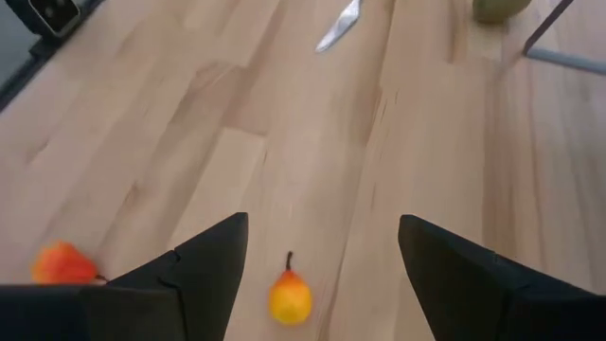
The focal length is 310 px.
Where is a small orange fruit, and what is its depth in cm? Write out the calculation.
Position in the image: (291, 293)
Edge pixels: (272, 288), (309, 288)
Span in pixels = 309 − 272 = 37 px
True span ≈ 2.5 cm
Depth = focal length × true span / span in pixels = 310 × 2.5 / 37 = 20.9 cm
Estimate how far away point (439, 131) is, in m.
0.30
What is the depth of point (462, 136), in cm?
30.5
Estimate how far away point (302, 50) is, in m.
0.34
